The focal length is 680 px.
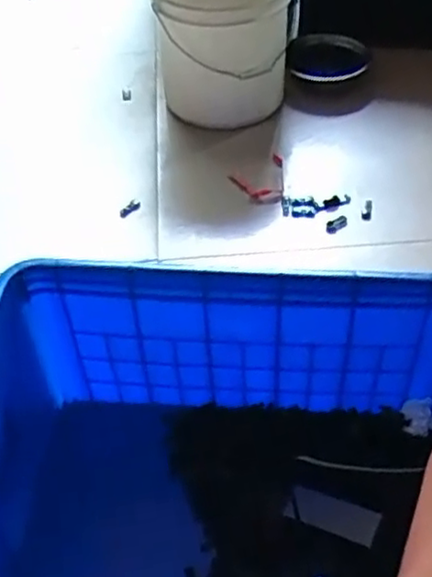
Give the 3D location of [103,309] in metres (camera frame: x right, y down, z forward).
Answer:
(-0.151, 0.027, 0.931)

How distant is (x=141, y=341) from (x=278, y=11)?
0.791 metres

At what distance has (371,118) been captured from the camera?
1.588m

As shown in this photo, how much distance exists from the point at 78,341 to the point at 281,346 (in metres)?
0.289

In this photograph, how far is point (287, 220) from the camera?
1.400 meters

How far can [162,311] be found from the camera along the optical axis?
913 millimetres

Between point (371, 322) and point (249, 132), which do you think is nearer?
point (371, 322)

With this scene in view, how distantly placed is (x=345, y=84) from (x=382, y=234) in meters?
0.471

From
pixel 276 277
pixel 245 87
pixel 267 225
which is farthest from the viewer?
pixel 245 87

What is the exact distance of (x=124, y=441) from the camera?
1.013 metres

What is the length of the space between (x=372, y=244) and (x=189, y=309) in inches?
22.98

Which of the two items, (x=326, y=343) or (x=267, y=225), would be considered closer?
(x=326, y=343)

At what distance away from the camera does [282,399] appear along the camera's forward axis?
1.028 meters

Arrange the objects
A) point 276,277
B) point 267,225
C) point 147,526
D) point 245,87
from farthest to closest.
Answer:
1. point 245,87
2. point 267,225
3. point 147,526
4. point 276,277

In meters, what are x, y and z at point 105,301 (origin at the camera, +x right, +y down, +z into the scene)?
(-0.147, 0.017, 0.921)

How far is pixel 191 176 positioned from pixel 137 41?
2.492ft

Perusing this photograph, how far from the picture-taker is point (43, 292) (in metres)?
0.911

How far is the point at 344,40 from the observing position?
5.635ft

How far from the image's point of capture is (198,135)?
1674 mm

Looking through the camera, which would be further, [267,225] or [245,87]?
[245,87]

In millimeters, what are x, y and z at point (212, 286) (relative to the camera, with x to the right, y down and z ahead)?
(-4, -3, 874)

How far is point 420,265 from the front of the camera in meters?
1.345

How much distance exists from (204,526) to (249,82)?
0.974 metres
